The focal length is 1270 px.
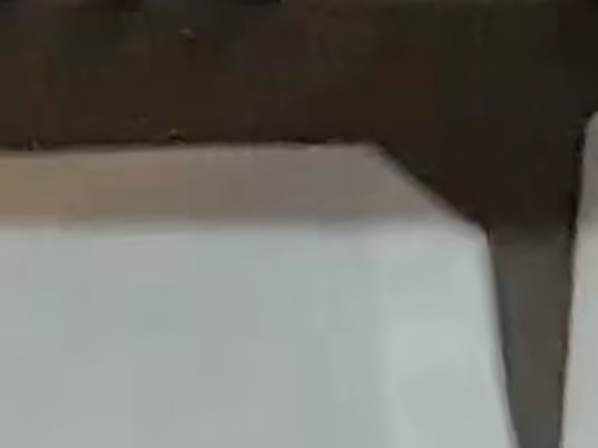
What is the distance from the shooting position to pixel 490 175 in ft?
2.69

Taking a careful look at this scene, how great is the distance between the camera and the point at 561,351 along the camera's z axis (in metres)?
0.55

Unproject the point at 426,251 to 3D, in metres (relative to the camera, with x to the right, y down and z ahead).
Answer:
(0.056, 0.012, 0.560)

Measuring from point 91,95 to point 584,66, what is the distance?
1.048 ft

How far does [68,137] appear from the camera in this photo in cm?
79.2

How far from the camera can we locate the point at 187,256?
0.58m

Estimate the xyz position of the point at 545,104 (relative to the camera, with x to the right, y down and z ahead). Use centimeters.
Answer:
(16.0, -7.8, 81.6)

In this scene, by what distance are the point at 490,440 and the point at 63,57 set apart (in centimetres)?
39.6

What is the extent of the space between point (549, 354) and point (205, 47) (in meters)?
0.36

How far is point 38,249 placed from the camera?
571 mm

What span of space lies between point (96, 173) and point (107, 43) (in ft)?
0.76

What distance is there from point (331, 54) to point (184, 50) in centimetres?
9.7

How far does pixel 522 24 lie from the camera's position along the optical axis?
0.81 m

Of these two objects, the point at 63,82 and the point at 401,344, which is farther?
the point at 63,82

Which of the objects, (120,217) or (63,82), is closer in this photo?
(120,217)

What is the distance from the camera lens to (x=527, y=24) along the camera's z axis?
2.664 feet

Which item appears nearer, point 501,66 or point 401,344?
point 401,344

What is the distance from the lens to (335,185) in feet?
1.89

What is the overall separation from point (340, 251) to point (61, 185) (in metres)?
0.13

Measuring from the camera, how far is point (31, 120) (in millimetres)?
781

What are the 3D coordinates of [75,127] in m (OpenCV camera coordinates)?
(-0.140, -0.061, 0.793)
